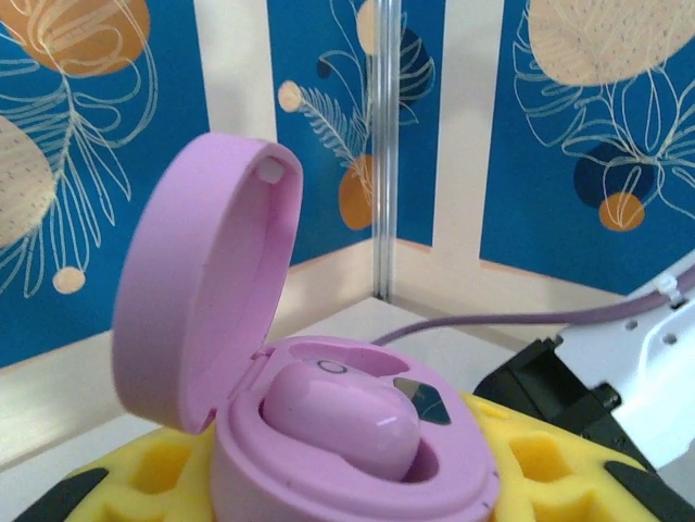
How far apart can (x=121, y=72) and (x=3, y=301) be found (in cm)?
31.8

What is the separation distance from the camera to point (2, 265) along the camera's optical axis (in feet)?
1.641

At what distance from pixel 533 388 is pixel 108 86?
585 millimetres

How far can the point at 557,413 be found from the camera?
0.677 ft

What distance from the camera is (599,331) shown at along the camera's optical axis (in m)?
0.219

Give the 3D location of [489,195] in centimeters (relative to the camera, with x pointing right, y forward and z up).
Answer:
(26.6, 80.5, 12.3)

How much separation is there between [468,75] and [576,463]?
0.819m

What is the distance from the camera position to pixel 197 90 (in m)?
0.618

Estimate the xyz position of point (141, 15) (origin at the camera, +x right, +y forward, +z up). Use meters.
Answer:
(-0.266, 0.545, 0.315)

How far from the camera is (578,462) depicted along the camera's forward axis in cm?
6.4

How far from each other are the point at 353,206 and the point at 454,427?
87.0 centimetres

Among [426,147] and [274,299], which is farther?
[426,147]

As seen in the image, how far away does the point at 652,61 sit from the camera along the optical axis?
58.8 cm

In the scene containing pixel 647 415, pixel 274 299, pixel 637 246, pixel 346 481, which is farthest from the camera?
pixel 637 246

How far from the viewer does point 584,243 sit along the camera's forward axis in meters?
0.706

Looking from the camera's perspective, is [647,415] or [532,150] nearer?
[647,415]

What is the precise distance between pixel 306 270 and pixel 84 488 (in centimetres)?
80.6

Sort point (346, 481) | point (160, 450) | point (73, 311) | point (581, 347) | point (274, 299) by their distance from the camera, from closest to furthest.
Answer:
1. point (346, 481)
2. point (160, 450)
3. point (274, 299)
4. point (581, 347)
5. point (73, 311)

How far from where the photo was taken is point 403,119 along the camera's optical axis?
891 mm

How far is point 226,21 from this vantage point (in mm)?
627

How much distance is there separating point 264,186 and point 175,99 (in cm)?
60.7

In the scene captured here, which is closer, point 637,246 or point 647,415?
point 647,415

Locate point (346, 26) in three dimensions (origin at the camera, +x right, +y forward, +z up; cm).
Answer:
(-0.2, 79.7, 43.9)
